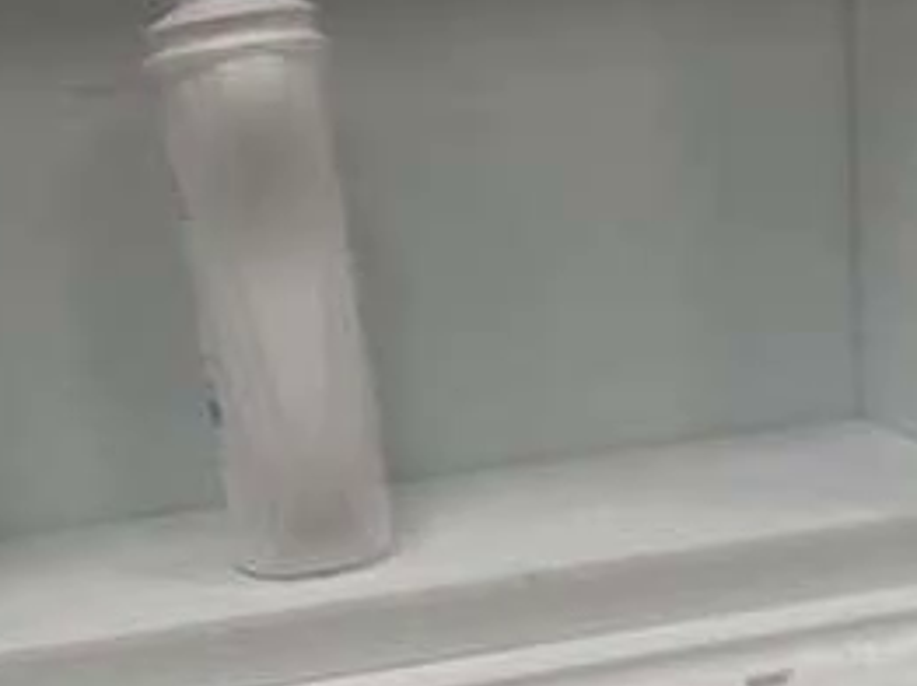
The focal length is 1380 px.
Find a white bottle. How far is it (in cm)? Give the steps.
Location: (267, 239)
Endpoints: (184, 233), (343, 209)
Apparent size = sqrt((343 - 184)**2 + (233 - 209)**2) = 161 px
Real size ~ 3.3 cm
Distance = focal length * real size / apparent size = 1380 * 3.3 / 161 = 28.3 cm
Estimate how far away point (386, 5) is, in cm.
34.9
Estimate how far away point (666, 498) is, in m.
0.34
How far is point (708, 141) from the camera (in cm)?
37.4
